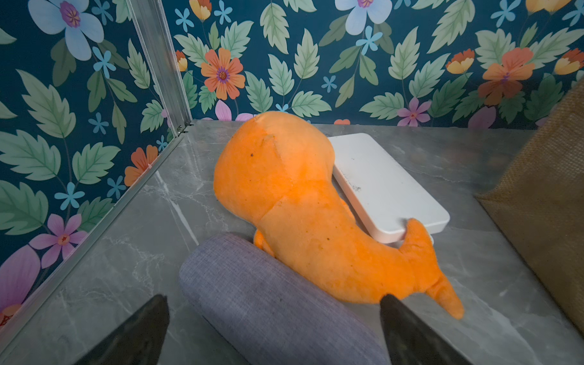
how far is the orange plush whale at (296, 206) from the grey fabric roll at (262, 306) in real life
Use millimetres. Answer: 72 mm
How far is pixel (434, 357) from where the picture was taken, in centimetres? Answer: 6.7 cm
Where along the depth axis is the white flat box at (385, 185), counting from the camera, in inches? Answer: 8.3 in
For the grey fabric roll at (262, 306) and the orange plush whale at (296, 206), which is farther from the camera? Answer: the orange plush whale
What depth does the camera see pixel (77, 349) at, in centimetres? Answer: 15.2 cm
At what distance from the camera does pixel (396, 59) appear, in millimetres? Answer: 378 mm
